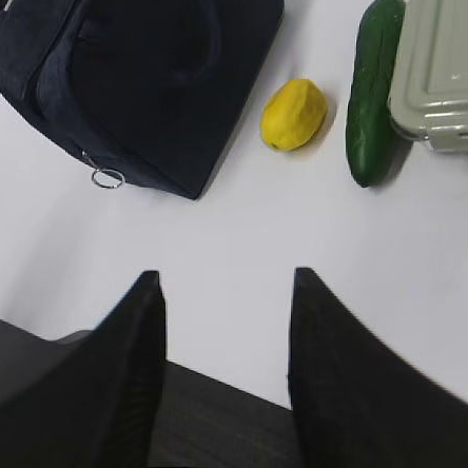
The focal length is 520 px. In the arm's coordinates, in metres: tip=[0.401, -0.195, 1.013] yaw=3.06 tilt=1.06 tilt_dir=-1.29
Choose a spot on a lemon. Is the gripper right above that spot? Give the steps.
Lemon: pixel (294, 112)
Where the gripper would land: (444, 420)
Offset right in the image ≈ -0.058 m
Offset up in the image ≈ 0.232 m
Image right, in the arm's axes = (cos(yaw), sin(yaw)) = (cos(3.06), sin(3.06)) = (-0.997, 0.082)
Image up, in the arm's axes = (-sin(yaw), cos(yaw)) = (-0.082, -0.997)
Move = offset right * image right + offset up * image up = -0.058 * (-0.997, 0.082) + 0.232 * (-0.082, -0.997) = (0.039, -0.236) m
Target = tip + move = (0.401, -0.195) + (0.039, -0.236) = (0.440, -0.431) m
Distance to move = sqrt(0.039^2 + (-0.236)^2) = 0.239 m
Lined up (within 0.02 m)? 0.239 >= 0.02, so no
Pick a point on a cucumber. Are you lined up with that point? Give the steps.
Cucumber: pixel (371, 140)
Where the gripper would land: (444, 420)
Offset right in the image ≈ -0.003 m
Offset up in the image ≈ 0.184 m
Image right, in the arm's axes = (cos(yaw), sin(yaw)) = (cos(3.06), sin(3.06)) = (-0.997, 0.082)
Image up, in the arm's axes = (-sin(yaw), cos(yaw)) = (-0.082, -0.997)
Move = offset right * image right + offset up * image up = -0.003 * (-0.997, 0.082) + 0.184 * (-0.082, -0.997) = (-0.012, -0.184) m
Target = tip + move = (0.401, -0.195) + (-0.012, -0.184) = (0.389, -0.379) m
Distance to move = sqrt((-0.012)^2 + (-0.184)^2) = 0.184 m
Lined up (within 0.02 m)? 0.184 >= 0.02, so no
